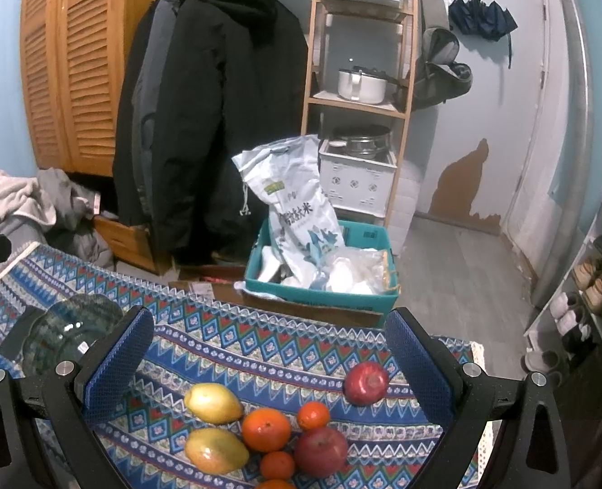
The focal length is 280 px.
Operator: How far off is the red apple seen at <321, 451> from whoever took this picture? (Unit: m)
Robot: Approximately 0.280 m.
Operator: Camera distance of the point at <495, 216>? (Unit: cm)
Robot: Approximately 150.9 cm.
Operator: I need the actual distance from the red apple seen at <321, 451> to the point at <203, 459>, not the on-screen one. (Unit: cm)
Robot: Approximately 14.4 cm.
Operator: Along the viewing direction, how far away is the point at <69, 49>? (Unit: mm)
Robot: Approximately 516 mm.
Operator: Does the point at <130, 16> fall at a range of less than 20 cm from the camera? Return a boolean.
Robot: False
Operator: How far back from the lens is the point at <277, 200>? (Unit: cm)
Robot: Approximately 61.1 cm.
